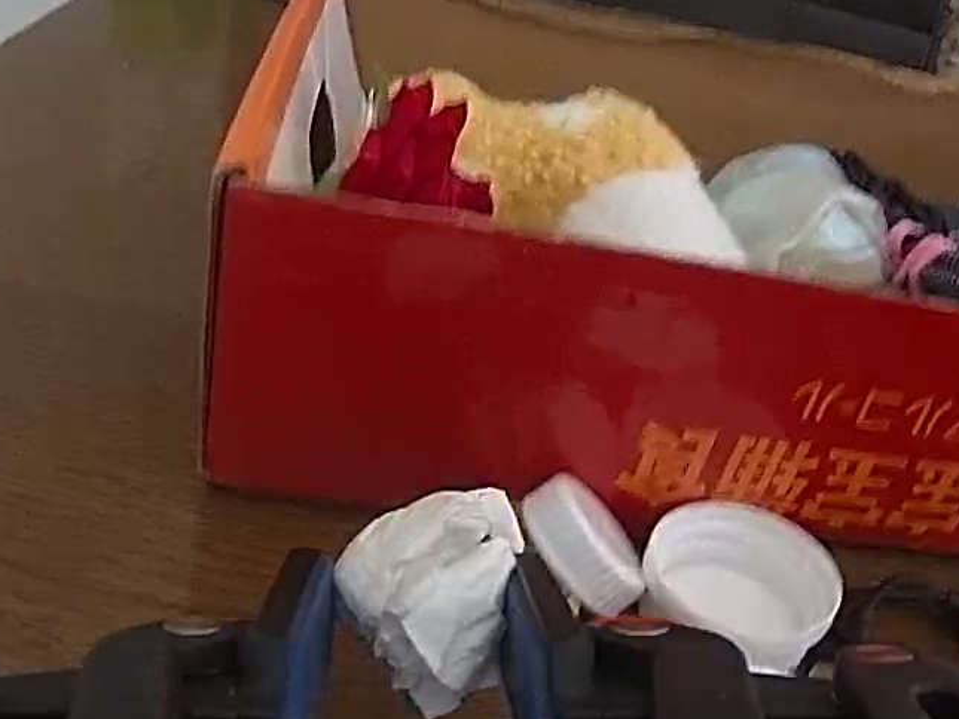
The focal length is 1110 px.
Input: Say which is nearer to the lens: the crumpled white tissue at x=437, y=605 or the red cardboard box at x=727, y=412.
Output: crumpled white tissue
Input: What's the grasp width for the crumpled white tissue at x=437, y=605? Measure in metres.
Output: 0.021
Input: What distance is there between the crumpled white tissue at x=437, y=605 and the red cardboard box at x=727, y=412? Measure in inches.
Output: 4.1
